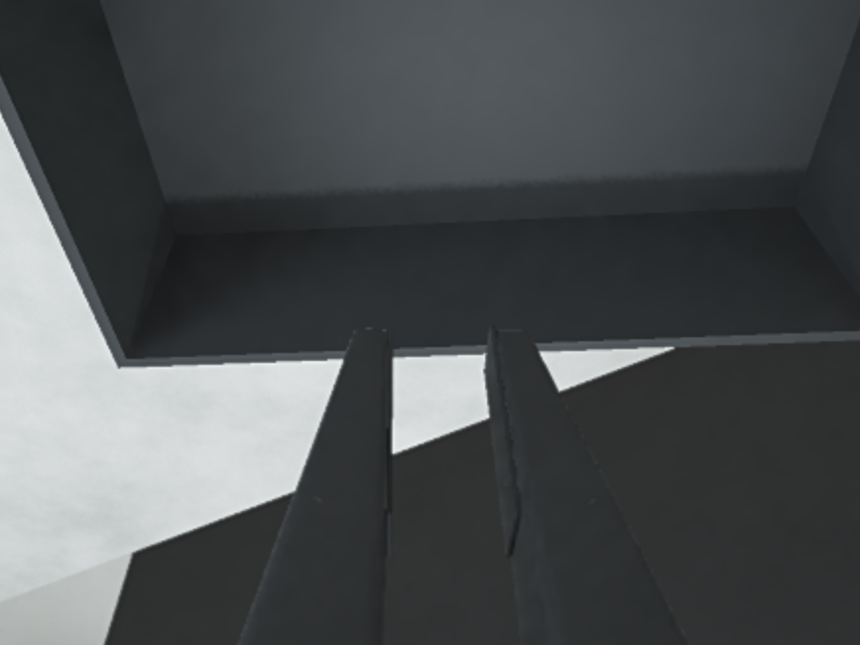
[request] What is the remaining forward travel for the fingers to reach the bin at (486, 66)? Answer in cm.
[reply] Roughly 17.3 centimeters ahead of the tips.
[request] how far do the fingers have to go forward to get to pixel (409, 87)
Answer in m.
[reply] I'd say 0.174 meters.
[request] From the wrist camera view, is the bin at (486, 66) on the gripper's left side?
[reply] no
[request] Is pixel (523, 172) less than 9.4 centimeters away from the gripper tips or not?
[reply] no
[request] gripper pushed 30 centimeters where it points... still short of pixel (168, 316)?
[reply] no
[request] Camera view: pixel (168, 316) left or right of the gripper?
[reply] Left!
